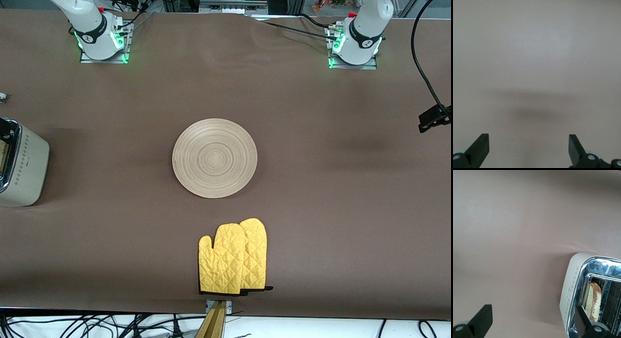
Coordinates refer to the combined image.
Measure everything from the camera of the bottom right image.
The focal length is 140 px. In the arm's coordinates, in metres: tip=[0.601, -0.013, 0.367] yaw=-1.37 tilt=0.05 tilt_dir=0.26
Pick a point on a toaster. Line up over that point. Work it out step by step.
Toaster: at (572, 289)
Spot straight below the gripper: (540, 266)
Error right in the picture: about 0.090 m
Error up in the picture: about -0.045 m
Picture right, in the arm's axes = (cos(yaw), sin(yaw)) = (cos(-1.37), sin(-1.37)) = (0.199, -0.980)
Picture up, in the arm's axes = (-sin(yaw), cos(yaw)) = (0.980, 0.199)
Move = error right * picture right + error up * picture up = 0.090 * (0.199, -0.980) + (-0.045) * (0.980, 0.199) = (-0.026, -0.097) m
New position = tip + move = (0.601, -0.013) + (-0.026, -0.097) = (0.575, -0.110) m
Length of the move = sqrt((-0.026)^2 + (-0.097)^2) = 0.100 m
Lined up to begin with (within 0.02 m)? 0.100 >= 0.02, so no
